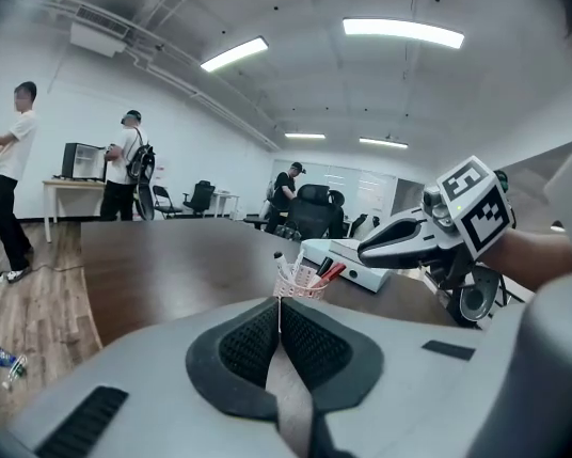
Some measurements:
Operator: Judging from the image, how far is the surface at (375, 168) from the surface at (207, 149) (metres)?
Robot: 4.77
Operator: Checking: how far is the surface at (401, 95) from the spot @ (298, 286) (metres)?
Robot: 4.43
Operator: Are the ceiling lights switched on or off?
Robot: Switched on
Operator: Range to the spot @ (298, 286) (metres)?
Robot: 0.24
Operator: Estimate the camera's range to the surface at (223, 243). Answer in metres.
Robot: 0.59
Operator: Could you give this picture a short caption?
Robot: Grippers at a table in a busy workspace
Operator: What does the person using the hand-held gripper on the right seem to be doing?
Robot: Reaching over the table with the gripper
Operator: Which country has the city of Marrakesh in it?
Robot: Morocco
